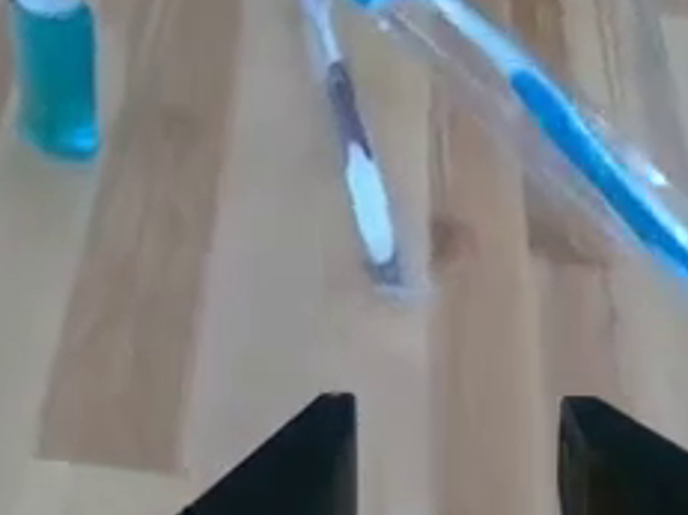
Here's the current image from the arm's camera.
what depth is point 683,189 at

Depth: 45.0 centimeters.

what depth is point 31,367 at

Depth: 33.0 centimeters.

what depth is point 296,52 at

Depth: 44.9 centimeters.

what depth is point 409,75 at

Depth: 45.6 centimeters.

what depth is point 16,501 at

Depth: 30.3 centimeters.

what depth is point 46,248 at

Depth: 35.9 centimeters.

